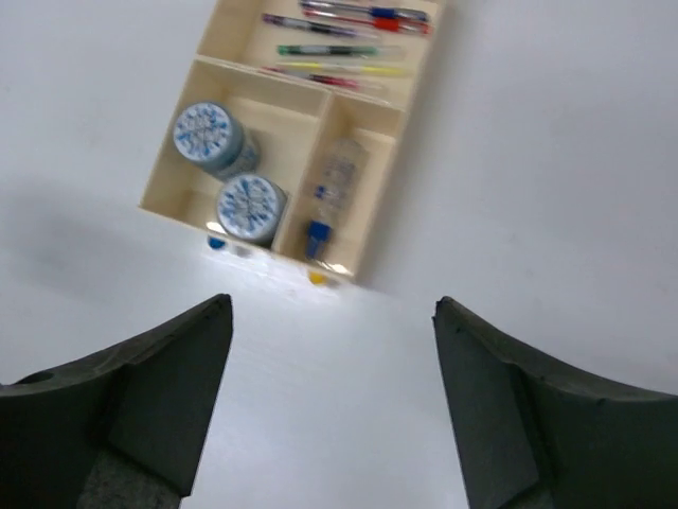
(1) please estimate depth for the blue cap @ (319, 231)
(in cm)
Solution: About 42.4 centimeters.
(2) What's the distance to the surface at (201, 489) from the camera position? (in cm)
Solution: 42.7 centimeters.
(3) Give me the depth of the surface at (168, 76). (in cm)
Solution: Maybe 49.7 centimeters.
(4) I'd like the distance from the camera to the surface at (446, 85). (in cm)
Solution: Approximately 44.7 centimeters.
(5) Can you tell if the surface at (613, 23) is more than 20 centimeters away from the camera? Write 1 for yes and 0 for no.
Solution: 1
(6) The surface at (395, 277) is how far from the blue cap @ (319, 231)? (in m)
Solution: Close to 0.091 meters.
